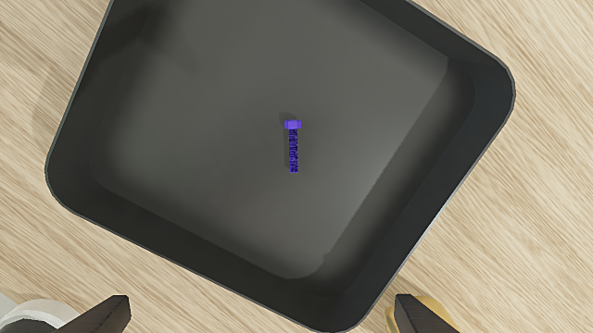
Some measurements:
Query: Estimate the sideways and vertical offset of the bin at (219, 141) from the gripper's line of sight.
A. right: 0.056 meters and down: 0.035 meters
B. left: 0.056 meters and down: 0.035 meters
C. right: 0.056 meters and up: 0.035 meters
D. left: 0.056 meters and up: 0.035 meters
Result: D. left: 0.056 meters and up: 0.035 meters
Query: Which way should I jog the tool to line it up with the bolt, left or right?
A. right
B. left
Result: A. right
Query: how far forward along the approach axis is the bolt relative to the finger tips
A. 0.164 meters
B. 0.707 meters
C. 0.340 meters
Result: A. 0.164 meters
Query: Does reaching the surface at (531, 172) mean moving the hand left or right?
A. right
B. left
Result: A. right
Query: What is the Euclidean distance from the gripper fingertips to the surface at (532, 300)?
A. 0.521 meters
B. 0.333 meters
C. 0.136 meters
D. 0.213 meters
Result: B. 0.333 meters
